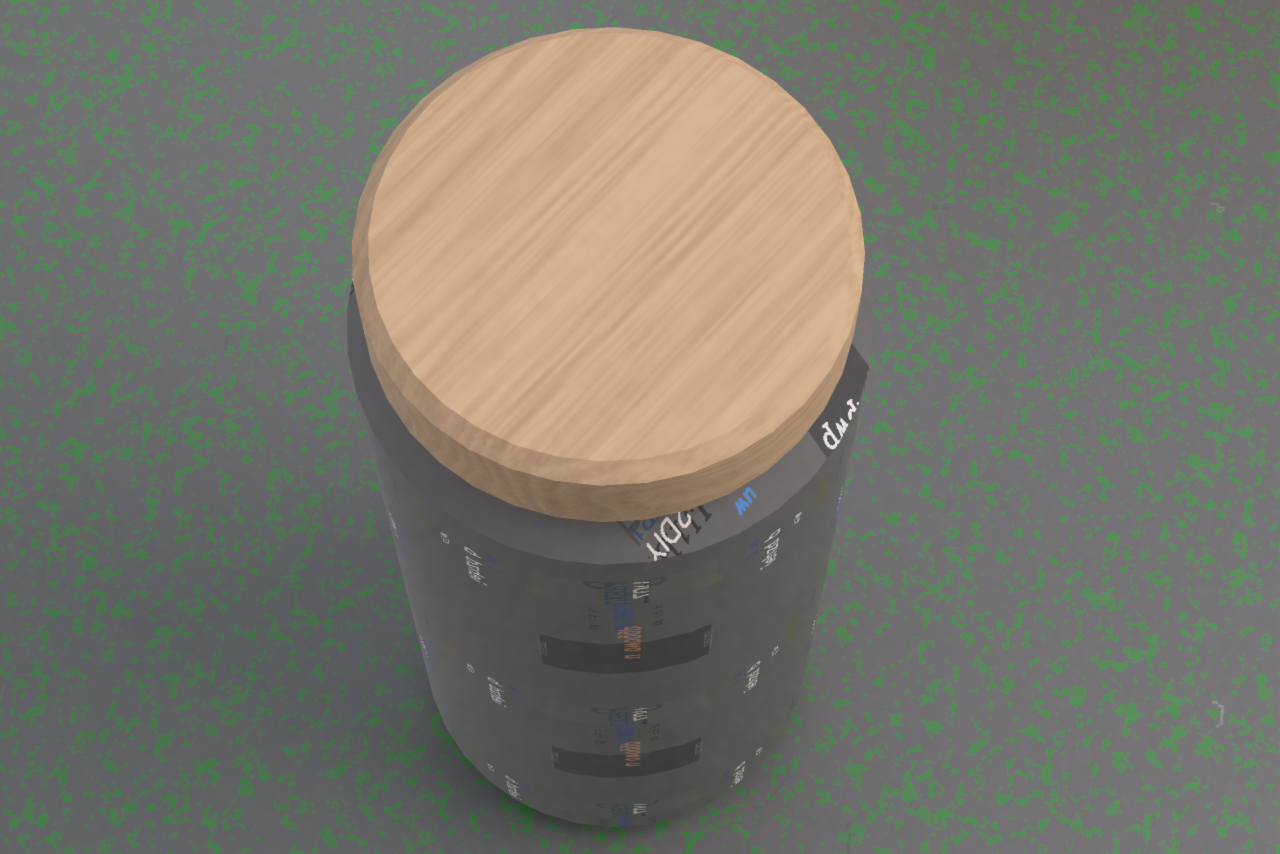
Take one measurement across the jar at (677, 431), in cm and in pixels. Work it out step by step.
Physical size ≈ 5.8 cm
Edge pixels: (360, 408), (852, 444)
Size in pixels = √((852 - 360)² + (444 - 408)²) = 493 px
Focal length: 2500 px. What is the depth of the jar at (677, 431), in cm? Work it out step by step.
Distance = focal length · physical size / size in pixels = 2500 · 5.8 / 493 = 29.4 cm
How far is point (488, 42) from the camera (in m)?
0.460
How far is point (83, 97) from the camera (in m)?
0.455
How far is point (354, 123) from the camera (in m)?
0.453
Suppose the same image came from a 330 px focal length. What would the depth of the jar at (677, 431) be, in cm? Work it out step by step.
Distance = focal length · physical size / size in pixels = 330 · 5.8 / 493 = 3.9 cm
